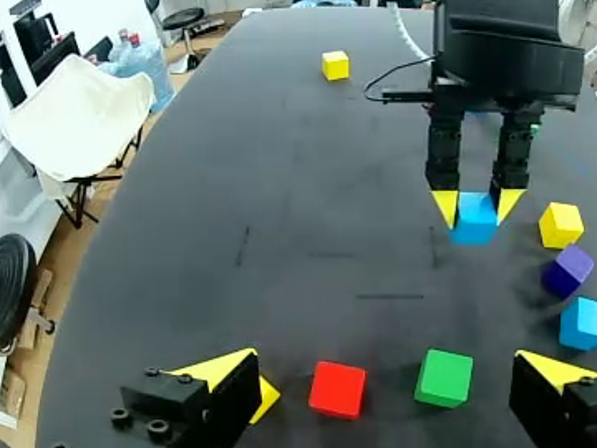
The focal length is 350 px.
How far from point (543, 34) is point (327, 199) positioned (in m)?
0.231

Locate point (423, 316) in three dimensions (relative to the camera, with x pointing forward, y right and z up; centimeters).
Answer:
(24.3, 9.2, -7.0)

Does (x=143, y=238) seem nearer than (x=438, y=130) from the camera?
No

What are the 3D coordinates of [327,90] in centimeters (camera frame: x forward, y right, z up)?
(44.3, 3.3, 17.8)

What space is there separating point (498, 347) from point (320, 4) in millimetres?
1643

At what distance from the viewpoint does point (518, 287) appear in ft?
0.790

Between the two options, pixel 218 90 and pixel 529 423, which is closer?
pixel 529 423

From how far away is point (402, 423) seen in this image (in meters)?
0.199

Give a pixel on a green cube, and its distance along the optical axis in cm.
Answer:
(446, 379), 18.6 cm

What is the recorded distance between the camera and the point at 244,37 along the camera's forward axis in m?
0.608

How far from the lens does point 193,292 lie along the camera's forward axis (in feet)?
0.933

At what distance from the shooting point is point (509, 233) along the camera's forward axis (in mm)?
274

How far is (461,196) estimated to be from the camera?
0.243 m

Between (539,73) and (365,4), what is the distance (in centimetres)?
250.9

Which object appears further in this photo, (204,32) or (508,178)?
(204,32)

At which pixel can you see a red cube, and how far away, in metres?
(337, 389), 0.195 metres

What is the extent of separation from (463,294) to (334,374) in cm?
12.4

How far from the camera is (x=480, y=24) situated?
14.2 cm

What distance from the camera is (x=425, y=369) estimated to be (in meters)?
0.193
